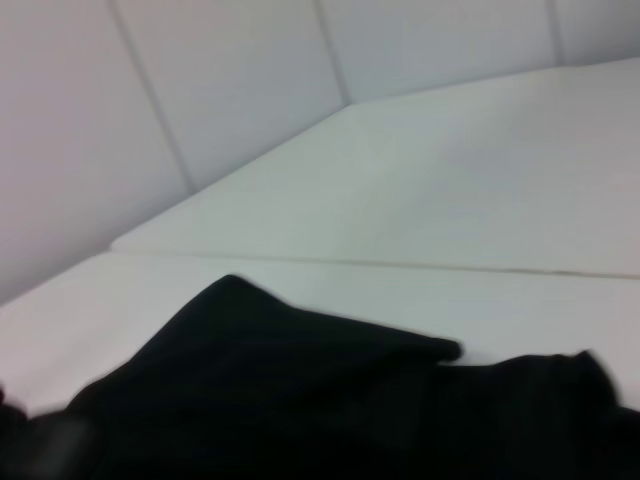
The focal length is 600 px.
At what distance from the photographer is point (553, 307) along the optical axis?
362mm

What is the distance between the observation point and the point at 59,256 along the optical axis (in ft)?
2.62

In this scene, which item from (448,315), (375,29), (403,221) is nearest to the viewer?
(448,315)

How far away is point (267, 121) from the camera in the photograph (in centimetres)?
102.4

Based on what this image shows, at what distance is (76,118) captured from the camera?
31.51 inches

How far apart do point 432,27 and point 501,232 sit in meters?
0.62

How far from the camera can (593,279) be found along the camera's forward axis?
37.7 centimetres

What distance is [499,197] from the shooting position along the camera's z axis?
0.54 metres

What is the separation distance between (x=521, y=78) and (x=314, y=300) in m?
0.64

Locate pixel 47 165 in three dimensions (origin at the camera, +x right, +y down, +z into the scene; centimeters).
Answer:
(-35.5, -9.7, 78.0)

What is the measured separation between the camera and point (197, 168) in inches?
36.69

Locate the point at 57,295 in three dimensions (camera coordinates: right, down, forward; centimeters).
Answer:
(-29.7, 6.0, 67.5)

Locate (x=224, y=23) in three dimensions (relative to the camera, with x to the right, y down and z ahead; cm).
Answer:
(-15.9, -34.0, 95.1)

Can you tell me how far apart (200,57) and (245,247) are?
427mm

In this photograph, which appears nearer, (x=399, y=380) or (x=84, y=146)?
(x=399, y=380)

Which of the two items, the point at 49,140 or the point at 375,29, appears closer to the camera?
the point at 49,140

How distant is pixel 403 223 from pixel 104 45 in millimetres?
516

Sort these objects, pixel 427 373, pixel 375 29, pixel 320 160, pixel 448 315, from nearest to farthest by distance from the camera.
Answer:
pixel 427 373
pixel 448 315
pixel 320 160
pixel 375 29

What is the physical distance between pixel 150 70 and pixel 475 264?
2.018 ft

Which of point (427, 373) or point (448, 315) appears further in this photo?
point (448, 315)

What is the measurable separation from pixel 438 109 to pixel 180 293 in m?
0.54

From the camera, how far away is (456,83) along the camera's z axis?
40.08 inches

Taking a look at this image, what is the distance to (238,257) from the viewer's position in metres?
0.61
